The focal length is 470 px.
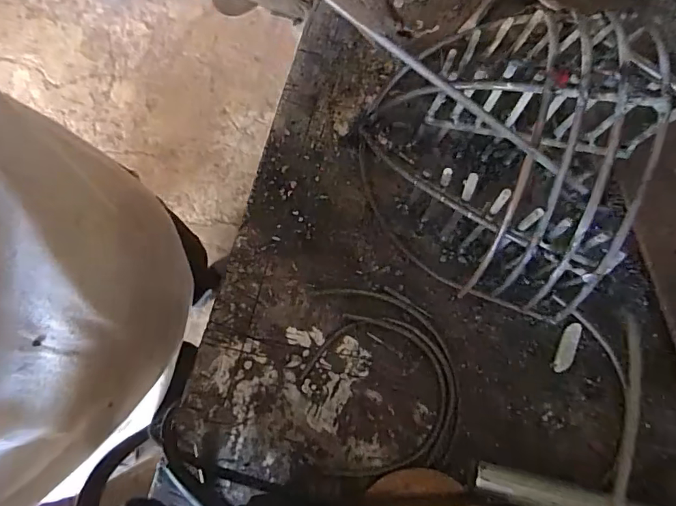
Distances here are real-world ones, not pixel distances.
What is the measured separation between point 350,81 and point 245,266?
0.184 m

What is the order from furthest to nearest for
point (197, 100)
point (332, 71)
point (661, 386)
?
point (197, 100) > point (332, 71) > point (661, 386)

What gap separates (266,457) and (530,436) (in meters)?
0.195

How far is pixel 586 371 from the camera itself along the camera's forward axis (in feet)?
1.167

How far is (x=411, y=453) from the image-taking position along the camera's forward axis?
0.343 m

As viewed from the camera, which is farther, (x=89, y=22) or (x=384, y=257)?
(x=89, y=22)

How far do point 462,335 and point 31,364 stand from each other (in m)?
0.283

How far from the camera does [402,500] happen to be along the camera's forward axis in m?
0.326

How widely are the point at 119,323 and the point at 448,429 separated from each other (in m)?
0.240

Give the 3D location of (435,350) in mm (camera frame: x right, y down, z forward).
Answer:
(74, 75, 359)

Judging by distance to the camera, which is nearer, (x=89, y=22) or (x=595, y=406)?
(x=595, y=406)

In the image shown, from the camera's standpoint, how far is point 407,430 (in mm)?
350

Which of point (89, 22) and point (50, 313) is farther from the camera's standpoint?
point (89, 22)

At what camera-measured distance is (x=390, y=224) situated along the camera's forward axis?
386 mm

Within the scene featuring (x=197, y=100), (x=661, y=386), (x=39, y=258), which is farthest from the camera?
(x=197, y=100)

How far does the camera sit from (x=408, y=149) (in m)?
0.396

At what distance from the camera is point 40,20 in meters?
1.499

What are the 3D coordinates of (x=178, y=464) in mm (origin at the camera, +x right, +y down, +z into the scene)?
(-110, 147, 326)

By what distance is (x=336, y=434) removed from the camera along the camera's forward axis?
1.141 feet

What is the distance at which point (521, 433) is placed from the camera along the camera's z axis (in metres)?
0.348

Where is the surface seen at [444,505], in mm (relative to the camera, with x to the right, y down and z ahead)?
(73, 174, 324)

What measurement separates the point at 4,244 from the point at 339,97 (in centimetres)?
27.6

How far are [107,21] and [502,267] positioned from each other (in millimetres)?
1591
